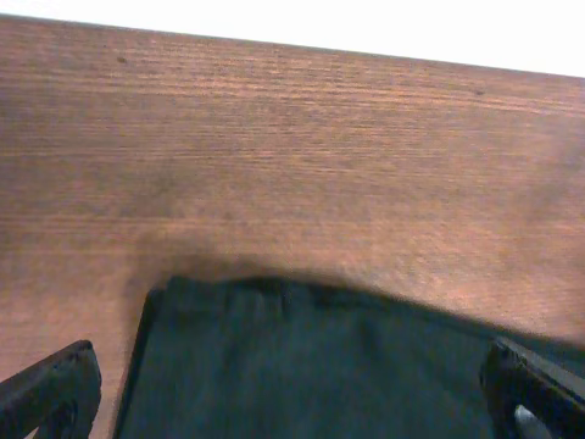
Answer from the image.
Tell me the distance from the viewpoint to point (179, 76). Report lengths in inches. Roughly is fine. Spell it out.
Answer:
Seven inches.
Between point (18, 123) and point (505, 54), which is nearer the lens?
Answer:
Point (18, 123).
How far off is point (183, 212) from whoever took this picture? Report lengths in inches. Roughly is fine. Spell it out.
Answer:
Seven inches.
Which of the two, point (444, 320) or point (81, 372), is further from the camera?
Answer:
Point (444, 320).
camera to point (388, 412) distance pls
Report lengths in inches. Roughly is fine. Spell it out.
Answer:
Seven inches.
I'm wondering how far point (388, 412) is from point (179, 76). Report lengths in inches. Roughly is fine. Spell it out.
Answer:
Seven inches.
